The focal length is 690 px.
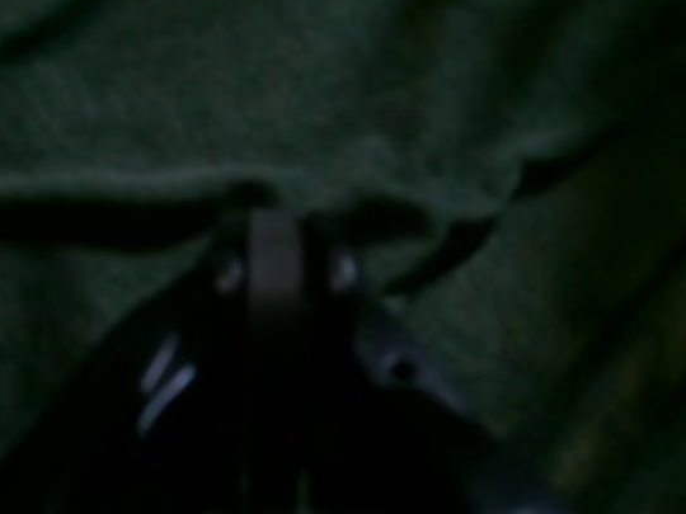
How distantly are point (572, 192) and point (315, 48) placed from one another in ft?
0.264

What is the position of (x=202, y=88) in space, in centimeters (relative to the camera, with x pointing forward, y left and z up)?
(17.1, 3.5, 4.1)

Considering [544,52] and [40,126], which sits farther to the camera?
[544,52]

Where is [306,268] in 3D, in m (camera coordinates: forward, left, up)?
(0.103, 0.006, -0.002)

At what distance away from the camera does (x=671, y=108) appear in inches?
8.78

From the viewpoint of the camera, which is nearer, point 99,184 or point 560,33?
point 99,184

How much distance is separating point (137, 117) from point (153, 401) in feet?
0.336

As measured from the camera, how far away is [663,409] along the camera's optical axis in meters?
0.185

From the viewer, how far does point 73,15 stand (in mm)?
166

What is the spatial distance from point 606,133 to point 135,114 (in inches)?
5.24

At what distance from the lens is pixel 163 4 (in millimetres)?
176

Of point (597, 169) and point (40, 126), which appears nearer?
point (40, 126)

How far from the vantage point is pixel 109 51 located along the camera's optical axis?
16.6 centimetres

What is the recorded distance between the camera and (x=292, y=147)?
0.173 metres

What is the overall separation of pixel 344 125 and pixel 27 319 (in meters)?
0.091

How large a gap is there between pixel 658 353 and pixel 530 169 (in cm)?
6.0

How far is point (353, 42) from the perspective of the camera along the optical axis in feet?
0.629

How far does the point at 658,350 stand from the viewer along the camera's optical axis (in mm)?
189

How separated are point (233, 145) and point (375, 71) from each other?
4.7cm

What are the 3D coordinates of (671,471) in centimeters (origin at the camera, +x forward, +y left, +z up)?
(17.9, -8.3, -5.5)

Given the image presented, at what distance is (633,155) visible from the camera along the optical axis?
0.695 feet
